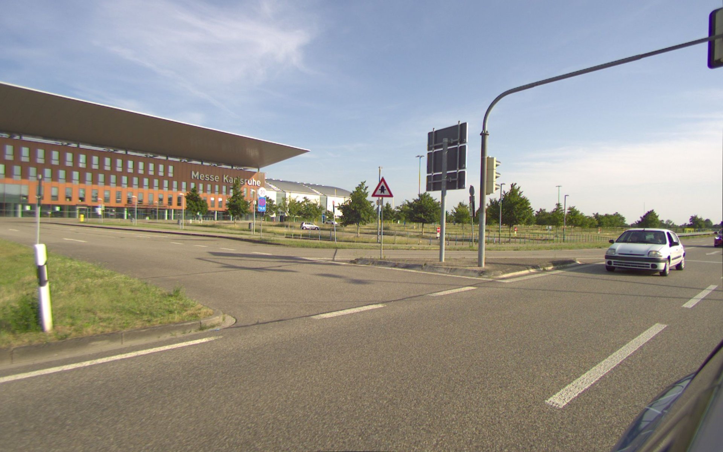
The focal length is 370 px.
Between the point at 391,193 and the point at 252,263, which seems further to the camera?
the point at 391,193

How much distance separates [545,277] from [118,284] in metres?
10.5

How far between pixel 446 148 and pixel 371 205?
39410 mm

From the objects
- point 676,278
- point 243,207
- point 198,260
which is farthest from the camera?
point 243,207

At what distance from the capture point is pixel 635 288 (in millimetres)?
8713

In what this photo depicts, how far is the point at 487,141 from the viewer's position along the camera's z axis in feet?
38.6

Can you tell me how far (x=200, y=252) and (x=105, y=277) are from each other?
8.45m

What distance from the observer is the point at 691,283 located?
9623mm

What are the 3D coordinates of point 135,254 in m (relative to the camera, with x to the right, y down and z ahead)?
(-9.07, 1.29, 15.33)

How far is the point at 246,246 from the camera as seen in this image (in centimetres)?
2054

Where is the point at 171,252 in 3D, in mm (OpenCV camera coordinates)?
(-8218, 1304, 16631)

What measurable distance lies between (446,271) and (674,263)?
7166mm

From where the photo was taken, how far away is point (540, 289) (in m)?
8.43

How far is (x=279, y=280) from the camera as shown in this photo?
9.48 metres

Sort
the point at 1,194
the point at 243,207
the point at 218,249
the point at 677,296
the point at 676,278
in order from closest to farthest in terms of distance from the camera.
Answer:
the point at 677,296, the point at 676,278, the point at 218,249, the point at 243,207, the point at 1,194

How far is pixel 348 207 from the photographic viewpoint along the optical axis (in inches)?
2050

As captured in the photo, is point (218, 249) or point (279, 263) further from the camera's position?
point (218, 249)

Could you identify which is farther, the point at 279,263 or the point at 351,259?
the point at 351,259

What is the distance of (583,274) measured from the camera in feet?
35.9

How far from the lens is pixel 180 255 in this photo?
15367 millimetres

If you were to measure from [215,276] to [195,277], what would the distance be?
512 mm

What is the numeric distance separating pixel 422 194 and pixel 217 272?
56.7 meters

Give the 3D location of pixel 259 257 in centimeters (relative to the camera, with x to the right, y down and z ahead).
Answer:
(-388, 138, 1496)
